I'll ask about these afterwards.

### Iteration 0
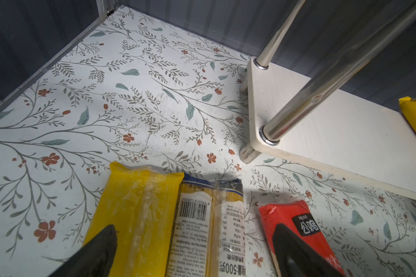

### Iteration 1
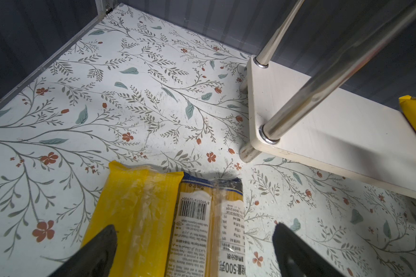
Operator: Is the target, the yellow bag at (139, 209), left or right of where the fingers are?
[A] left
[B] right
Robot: [A] left
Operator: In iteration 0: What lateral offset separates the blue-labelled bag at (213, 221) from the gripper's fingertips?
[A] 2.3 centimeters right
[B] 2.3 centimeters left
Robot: [A] 2.3 centimeters right
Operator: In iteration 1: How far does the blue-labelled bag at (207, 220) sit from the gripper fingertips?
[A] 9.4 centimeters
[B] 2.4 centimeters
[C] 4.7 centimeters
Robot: [A] 9.4 centimeters

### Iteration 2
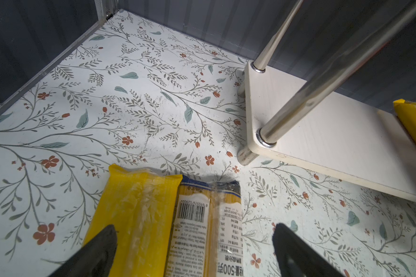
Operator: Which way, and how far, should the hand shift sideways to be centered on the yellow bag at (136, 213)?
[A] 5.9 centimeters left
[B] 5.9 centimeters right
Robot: [A] 5.9 centimeters left
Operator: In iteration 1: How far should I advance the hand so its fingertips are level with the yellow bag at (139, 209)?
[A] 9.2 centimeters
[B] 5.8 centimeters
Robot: [B] 5.8 centimeters
